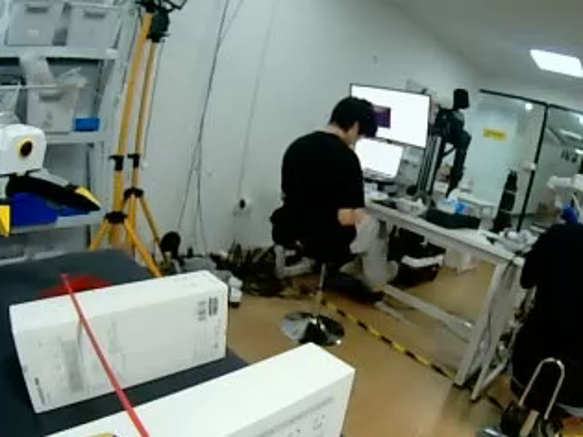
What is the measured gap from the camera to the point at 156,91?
240.3cm

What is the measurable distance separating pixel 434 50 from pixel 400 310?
3.551 meters

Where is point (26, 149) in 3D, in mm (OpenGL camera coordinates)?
(-378, 112, -457)

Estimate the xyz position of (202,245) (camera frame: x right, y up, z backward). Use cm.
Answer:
(-69.5, -19.6, -299.5)

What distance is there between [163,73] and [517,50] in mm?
3862

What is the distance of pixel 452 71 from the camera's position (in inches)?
192.50

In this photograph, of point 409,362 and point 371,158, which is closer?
point 409,362

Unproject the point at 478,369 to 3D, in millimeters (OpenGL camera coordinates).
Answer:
(1001, -800, -1815)

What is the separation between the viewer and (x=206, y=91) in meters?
2.678

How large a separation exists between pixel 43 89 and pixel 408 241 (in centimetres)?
279.7

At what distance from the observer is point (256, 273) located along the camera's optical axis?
284.9 centimetres

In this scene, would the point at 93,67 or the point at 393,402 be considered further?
the point at 93,67

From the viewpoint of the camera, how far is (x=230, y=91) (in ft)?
9.207

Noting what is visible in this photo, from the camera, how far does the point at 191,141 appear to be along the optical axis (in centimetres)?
270.6

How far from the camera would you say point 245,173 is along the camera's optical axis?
10.198 feet

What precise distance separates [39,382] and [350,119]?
5.902 ft

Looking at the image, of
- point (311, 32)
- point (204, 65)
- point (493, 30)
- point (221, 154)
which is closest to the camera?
point (204, 65)

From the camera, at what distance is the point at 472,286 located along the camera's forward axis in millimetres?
3390

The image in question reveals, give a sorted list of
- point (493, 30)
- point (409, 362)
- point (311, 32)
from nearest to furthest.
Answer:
point (409, 362) < point (311, 32) < point (493, 30)

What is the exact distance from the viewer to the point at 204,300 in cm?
47.3

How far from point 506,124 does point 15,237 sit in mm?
6042

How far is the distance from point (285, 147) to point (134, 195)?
1523 mm

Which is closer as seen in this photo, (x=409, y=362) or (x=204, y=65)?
(x=409, y=362)
